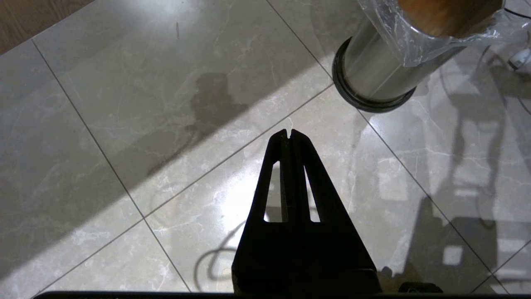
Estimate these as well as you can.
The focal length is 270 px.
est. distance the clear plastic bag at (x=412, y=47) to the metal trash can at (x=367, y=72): 20 centimeters
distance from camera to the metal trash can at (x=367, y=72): 60 centimeters
